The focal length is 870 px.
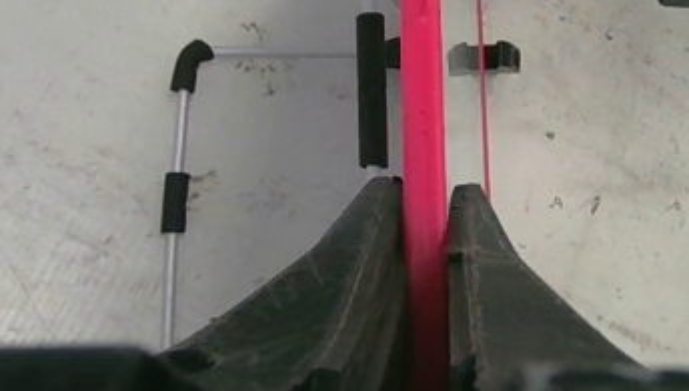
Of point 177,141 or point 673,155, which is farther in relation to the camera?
point 673,155

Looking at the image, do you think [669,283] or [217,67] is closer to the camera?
[217,67]

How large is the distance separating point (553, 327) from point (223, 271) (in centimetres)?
32.2

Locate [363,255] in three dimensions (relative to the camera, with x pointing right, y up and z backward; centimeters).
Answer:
(0.3, -0.7, -10.6)

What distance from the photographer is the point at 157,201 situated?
395mm

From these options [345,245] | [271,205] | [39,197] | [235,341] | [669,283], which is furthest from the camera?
[669,283]

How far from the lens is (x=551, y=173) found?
0.46m

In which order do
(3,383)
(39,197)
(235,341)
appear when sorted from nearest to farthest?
(3,383), (235,341), (39,197)

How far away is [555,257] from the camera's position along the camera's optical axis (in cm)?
44.6

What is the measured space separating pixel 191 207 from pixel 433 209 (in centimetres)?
28.8

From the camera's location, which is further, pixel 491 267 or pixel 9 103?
pixel 9 103

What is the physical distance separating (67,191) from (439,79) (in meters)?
0.29

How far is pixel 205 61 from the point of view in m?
0.41

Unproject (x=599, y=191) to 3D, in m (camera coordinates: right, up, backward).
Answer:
(0.140, 0.002, -0.462)

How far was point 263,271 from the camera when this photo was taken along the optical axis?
402mm

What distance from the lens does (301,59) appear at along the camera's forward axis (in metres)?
0.43

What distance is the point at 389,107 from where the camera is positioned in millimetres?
432

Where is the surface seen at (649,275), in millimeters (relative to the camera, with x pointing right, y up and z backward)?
(166, -44, -460)

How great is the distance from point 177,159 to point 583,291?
21.4 cm

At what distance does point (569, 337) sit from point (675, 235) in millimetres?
423

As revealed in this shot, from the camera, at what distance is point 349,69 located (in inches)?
17.03

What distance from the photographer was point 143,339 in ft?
1.25

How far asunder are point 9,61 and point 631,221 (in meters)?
0.32
